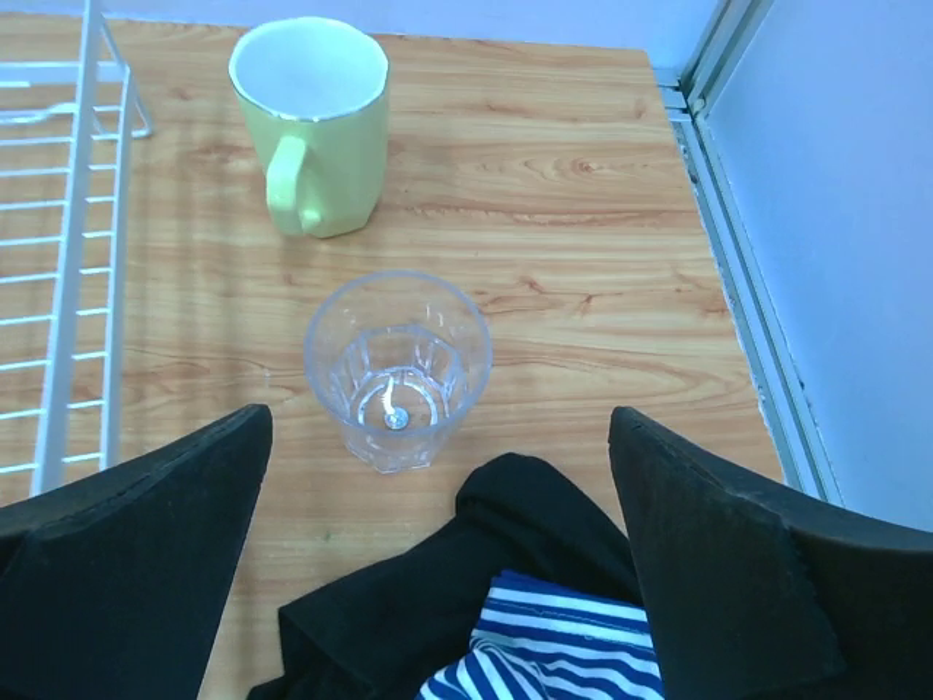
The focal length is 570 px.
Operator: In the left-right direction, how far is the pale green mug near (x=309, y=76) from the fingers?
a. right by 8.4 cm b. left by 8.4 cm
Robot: b
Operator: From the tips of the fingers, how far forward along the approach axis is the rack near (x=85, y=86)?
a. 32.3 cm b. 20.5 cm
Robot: b
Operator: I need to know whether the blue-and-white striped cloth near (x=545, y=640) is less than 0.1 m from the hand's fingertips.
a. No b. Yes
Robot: a
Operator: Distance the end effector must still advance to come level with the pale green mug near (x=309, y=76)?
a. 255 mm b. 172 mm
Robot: a
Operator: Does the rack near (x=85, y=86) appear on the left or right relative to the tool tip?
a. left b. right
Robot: a
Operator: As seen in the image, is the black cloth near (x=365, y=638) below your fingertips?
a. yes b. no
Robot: a
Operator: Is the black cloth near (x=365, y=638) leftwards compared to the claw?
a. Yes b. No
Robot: a
